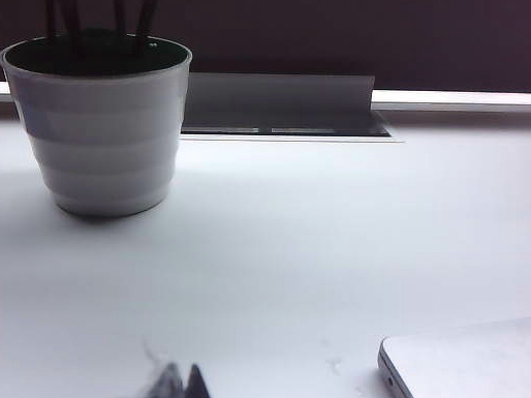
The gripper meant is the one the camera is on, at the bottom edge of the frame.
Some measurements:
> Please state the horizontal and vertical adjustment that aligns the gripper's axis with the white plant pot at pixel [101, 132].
94 mm left, 59 mm down
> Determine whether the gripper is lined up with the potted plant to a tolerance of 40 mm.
no
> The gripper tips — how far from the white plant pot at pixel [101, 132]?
around 308 mm
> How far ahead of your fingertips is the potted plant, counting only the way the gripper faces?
around 281 mm
